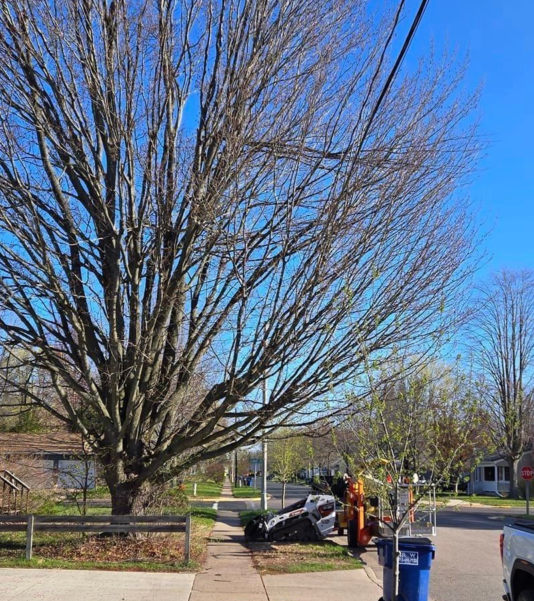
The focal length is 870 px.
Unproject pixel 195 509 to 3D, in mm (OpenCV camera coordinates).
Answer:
(-2768, 8120, 34911)

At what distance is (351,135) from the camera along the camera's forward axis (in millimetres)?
13514

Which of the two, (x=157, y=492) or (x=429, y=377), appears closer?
(x=429, y=377)

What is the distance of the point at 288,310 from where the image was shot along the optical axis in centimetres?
1456

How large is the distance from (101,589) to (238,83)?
7916 mm

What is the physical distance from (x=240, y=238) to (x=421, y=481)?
5197 mm

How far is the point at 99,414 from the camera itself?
53.4 ft

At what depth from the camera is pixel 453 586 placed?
15.2m

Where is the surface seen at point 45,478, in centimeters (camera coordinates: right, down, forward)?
(-936, 748, 3794)

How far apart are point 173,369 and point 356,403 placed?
3.82 metres

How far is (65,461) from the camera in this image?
1887 inches

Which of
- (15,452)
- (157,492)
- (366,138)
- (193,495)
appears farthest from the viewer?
(193,495)

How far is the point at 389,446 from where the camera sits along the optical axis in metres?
9.82

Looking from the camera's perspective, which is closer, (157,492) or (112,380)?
(112,380)

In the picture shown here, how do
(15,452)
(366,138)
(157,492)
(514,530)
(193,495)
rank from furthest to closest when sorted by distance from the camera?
(193,495) > (15,452) > (157,492) > (366,138) > (514,530)

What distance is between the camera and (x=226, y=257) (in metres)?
14.1

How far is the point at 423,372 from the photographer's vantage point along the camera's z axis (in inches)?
415

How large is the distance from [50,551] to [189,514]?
8.71 feet

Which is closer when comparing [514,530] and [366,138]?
[514,530]

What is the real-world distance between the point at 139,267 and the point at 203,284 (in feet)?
3.78

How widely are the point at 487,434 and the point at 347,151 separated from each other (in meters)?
4.86

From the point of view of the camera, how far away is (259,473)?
57.1 meters

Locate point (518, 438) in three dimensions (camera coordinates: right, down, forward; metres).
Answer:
(15.76, 8.59, 54.66)
